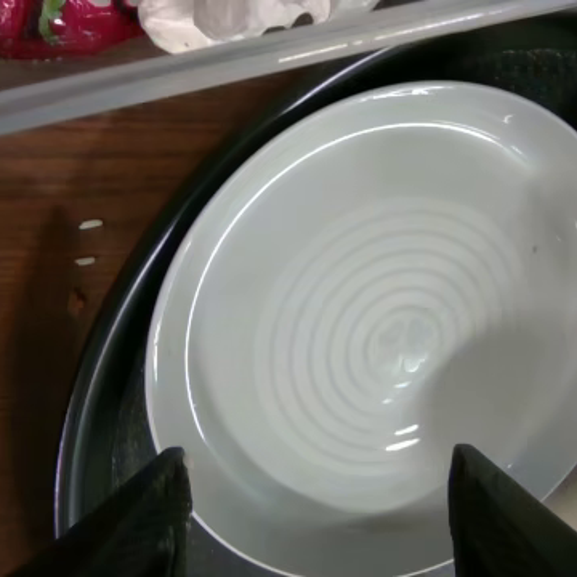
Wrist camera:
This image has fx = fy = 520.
- fingers to the plate at (395, 318) forward along the tool axis: 10.1 cm
- sideways offset of the plate at (395, 318) from fingertips: right 2.8 cm
